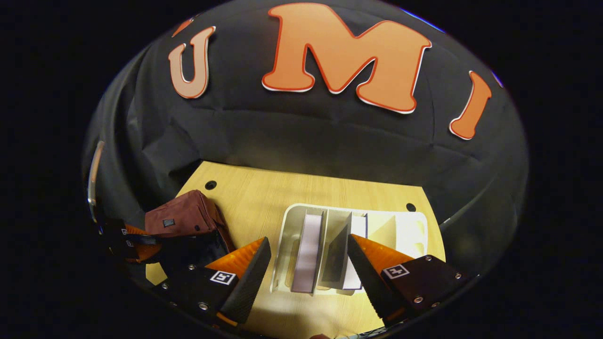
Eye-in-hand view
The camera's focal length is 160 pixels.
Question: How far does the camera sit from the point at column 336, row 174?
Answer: 56.5cm.

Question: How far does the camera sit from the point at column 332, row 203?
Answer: 50.4cm.

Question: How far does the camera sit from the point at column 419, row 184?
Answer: 55.3cm.

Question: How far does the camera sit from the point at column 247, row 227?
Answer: 41.8cm.

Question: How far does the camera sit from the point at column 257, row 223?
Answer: 43.1cm.

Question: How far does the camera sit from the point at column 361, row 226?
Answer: 21.8cm.

